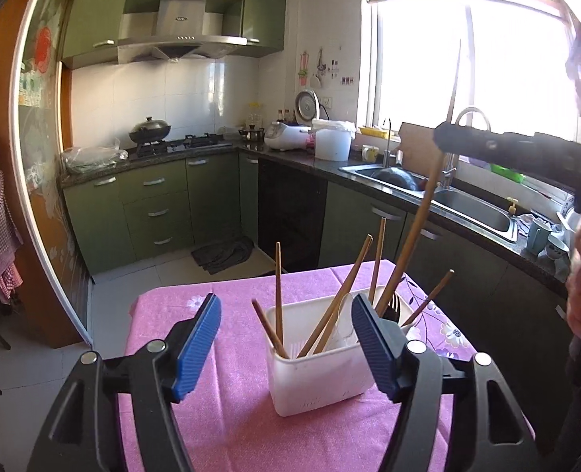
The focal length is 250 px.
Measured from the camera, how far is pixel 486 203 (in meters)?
0.860

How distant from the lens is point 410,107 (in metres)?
1.253

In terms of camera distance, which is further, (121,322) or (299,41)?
(299,41)

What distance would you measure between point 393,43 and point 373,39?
0.146 metres

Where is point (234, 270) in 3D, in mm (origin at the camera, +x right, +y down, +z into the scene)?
(-399, 244, 1696)

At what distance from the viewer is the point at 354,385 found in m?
0.245

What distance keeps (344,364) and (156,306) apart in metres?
0.367

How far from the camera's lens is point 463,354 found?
320 mm

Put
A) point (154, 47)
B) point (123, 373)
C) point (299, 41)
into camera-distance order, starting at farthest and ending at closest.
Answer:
1. point (299, 41)
2. point (154, 47)
3. point (123, 373)

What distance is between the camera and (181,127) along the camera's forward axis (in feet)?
5.894

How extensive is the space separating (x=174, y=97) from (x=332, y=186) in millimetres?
1602

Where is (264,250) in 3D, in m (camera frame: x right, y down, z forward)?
(-0.192, 0.105, 1.771)

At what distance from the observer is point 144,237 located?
4.941ft

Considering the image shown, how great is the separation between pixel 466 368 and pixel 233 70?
244.5 centimetres

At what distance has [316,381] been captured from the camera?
0.666 feet

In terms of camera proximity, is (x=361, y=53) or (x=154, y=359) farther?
(x=361, y=53)

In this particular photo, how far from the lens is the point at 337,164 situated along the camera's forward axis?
1.191 metres

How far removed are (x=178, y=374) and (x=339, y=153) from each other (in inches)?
52.55

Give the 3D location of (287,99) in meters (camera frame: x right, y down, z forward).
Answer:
(-0.020, -1.124, 1.800)

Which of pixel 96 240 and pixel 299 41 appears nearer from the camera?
pixel 96 240

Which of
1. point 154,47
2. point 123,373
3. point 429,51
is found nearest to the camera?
point 123,373

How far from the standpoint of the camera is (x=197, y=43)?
4.076ft

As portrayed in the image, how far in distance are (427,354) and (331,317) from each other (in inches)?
6.53
